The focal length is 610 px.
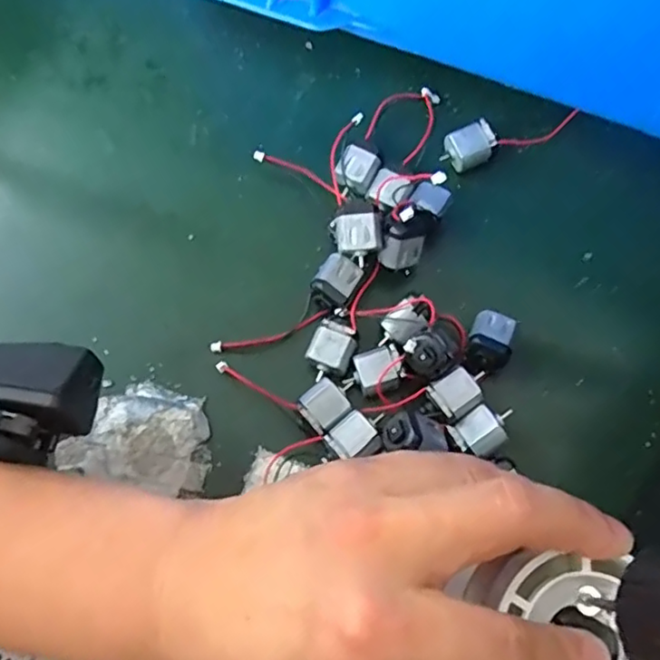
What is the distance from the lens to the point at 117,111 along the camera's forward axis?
0.33 m

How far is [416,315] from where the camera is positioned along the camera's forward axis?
264 mm

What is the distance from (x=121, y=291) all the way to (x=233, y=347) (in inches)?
2.57

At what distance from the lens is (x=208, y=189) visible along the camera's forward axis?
31.0cm

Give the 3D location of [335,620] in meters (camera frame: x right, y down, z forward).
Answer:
(0.001, 0.068, 0.142)

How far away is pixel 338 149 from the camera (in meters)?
0.30

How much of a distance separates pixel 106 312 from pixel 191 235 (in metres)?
0.06

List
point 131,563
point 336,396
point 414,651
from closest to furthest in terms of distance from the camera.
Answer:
point 414,651 → point 131,563 → point 336,396

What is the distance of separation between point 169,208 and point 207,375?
0.09 m

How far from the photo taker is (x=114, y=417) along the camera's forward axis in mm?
273

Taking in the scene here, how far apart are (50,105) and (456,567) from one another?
31.2cm

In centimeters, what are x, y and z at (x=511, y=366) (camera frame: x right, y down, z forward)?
(8.3, 1.7, 27.8)

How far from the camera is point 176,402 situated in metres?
0.27

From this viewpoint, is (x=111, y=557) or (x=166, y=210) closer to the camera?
(x=111, y=557)

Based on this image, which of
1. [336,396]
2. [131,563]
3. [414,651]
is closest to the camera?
[414,651]

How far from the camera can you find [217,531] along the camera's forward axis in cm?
18.6

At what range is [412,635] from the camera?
141mm

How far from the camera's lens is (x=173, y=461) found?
267 millimetres

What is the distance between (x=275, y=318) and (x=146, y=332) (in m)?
0.06

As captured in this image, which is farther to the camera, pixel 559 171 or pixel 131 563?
pixel 559 171

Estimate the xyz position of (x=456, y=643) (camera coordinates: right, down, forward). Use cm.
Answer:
(3.0, 7.4, 14.3)

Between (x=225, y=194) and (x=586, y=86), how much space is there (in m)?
0.18

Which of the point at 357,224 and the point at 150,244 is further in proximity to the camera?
the point at 150,244
